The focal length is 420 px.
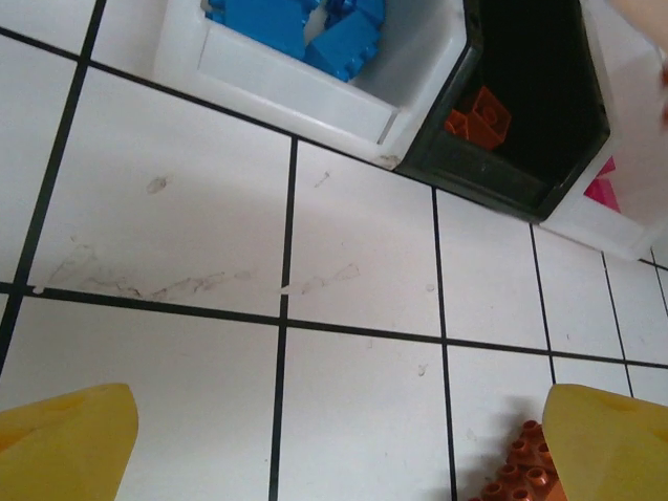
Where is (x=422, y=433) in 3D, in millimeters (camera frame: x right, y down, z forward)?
(45, 93, 210)

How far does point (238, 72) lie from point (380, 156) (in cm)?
7.8

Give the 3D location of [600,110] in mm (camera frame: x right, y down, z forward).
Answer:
(159, -83, 246)

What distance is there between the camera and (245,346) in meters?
0.18

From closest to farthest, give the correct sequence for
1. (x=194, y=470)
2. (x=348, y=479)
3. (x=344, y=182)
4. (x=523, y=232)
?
1. (x=194, y=470)
2. (x=348, y=479)
3. (x=344, y=182)
4. (x=523, y=232)

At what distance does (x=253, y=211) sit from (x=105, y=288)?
71 mm

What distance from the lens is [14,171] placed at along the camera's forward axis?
15.0 cm

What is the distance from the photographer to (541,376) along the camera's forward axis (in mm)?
271

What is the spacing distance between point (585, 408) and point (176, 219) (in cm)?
15.7

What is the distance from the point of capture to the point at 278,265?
0.20 m

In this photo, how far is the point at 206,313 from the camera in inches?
6.74

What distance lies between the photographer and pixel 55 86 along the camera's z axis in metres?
0.17

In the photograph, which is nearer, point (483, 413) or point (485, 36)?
point (483, 413)

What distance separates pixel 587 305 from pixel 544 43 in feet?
0.65

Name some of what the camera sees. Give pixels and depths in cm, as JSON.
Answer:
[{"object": "white tiled table", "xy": [156, 240], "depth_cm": 17.0}]

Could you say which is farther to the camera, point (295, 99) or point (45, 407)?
point (295, 99)

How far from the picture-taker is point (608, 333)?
32.9cm

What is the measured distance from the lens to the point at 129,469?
14.2cm
